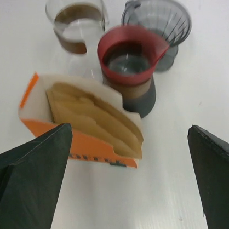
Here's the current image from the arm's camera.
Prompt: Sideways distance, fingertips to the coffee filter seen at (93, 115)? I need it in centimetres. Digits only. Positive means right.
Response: -4.1

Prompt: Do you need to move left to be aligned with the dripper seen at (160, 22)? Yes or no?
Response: no

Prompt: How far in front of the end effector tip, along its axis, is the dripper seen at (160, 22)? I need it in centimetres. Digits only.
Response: 26.0

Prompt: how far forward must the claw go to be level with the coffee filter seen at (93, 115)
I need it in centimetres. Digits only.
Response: 6.8

